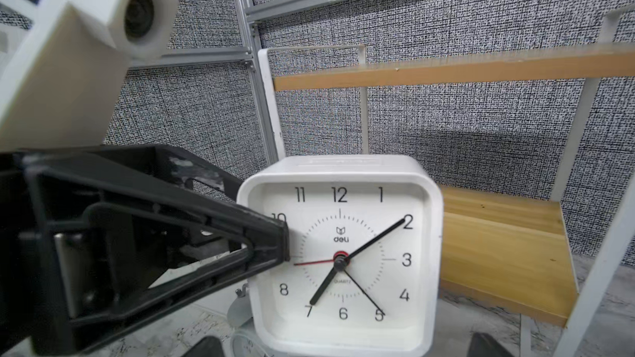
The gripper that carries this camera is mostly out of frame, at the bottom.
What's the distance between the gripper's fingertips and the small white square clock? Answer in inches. About 1.1 inches.
